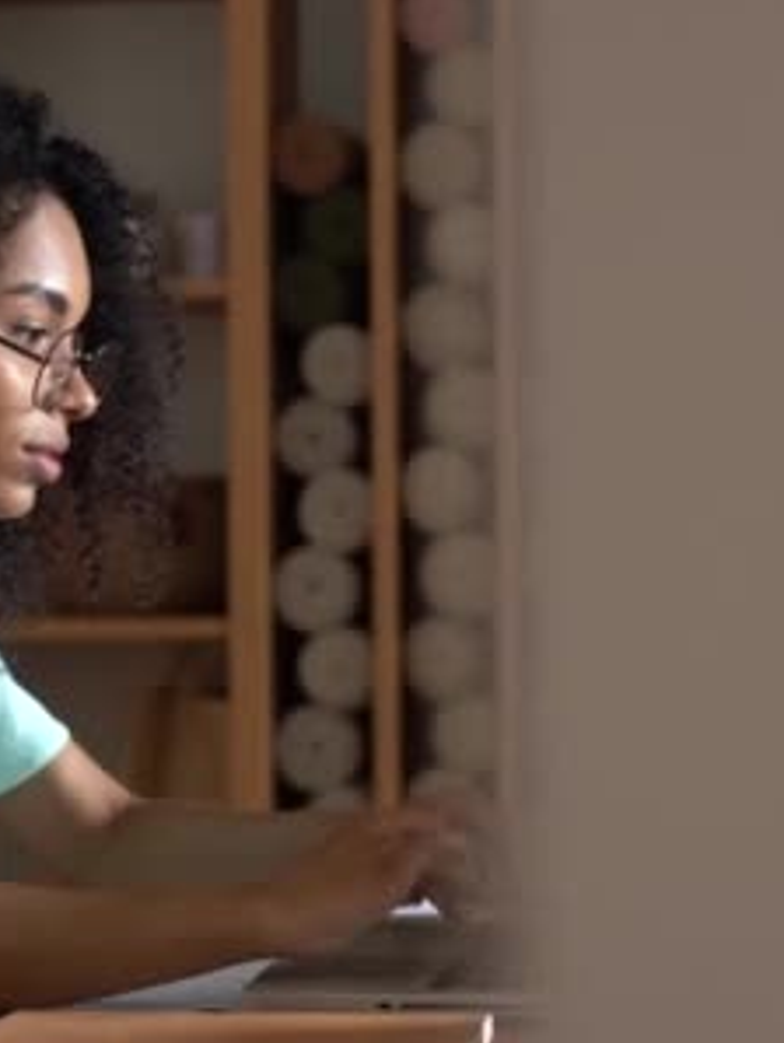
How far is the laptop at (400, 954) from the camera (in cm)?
137.9
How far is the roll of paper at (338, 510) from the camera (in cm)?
289.1
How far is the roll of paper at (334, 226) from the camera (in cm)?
289.1
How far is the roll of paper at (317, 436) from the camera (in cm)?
289.6
